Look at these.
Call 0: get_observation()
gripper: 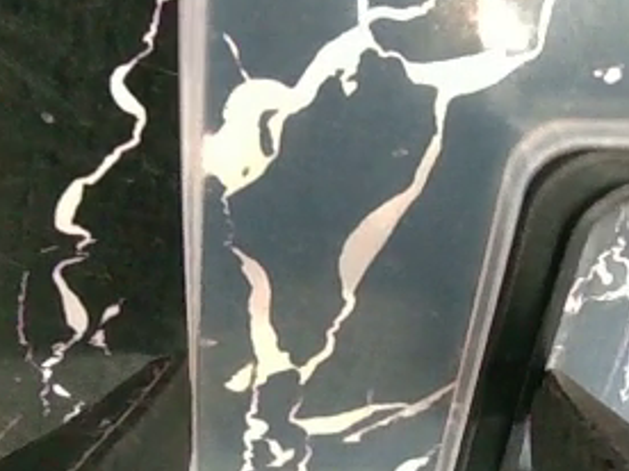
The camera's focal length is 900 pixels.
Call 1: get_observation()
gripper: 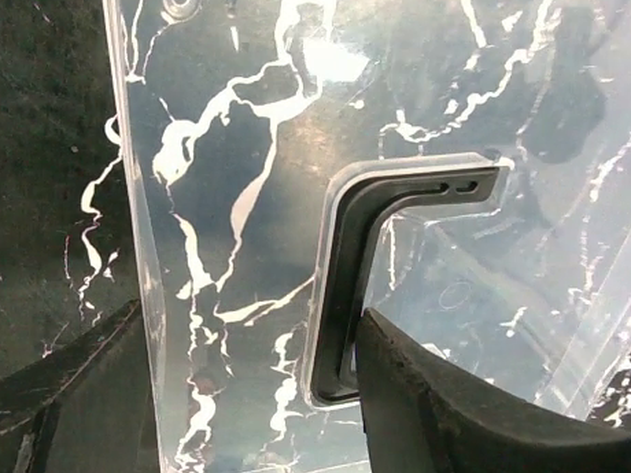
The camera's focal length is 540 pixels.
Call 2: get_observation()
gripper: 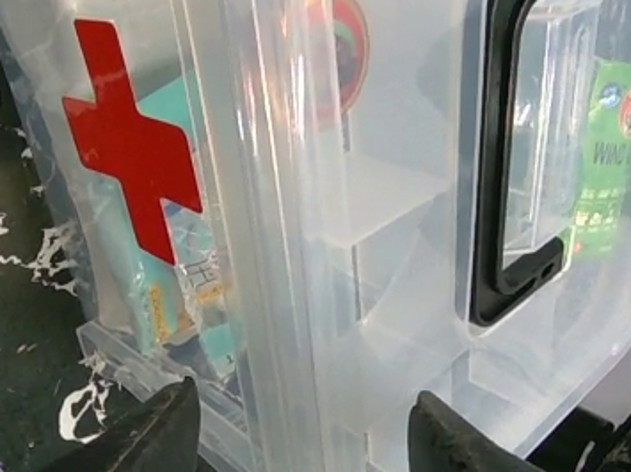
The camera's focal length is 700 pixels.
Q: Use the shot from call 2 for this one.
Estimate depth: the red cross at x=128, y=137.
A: 0.166 m.
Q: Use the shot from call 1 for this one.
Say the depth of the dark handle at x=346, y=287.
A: 0.130 m.
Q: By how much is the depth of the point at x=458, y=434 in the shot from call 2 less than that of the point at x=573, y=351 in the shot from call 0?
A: 0.062 m.
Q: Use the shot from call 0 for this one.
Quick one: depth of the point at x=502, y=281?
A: 0.159 m.
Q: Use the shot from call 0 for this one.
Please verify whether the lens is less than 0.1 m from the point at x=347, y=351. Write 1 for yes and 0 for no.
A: 0
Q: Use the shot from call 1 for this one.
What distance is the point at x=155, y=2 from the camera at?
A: 0.136 m.
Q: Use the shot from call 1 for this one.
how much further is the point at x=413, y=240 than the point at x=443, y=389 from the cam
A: 0.114 m.
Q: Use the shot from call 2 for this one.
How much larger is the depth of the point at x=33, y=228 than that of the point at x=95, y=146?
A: 0.040 m.
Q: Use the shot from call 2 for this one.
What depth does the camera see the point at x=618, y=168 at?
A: 0.211 m.
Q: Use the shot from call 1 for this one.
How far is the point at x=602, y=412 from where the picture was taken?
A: 0.291 m.
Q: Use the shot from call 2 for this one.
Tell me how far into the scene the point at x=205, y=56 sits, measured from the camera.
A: 0.109 m.
